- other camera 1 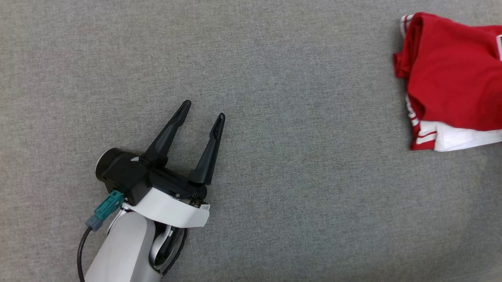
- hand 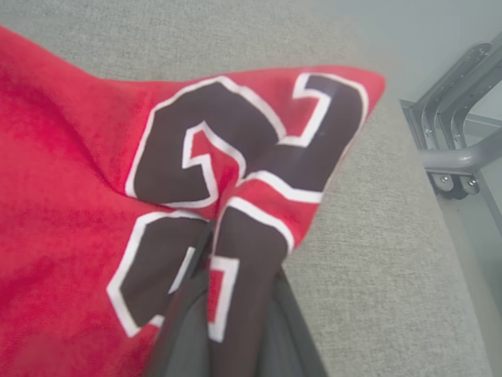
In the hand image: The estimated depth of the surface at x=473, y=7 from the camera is 533mm.
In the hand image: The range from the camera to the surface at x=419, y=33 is 564mm.
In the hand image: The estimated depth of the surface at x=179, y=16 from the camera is 205mm.
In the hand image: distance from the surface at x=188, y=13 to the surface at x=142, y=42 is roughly 45mm
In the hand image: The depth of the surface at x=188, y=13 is 209mm.
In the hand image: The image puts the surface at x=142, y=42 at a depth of 183mm.
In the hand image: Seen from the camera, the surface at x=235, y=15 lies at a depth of 218mm.
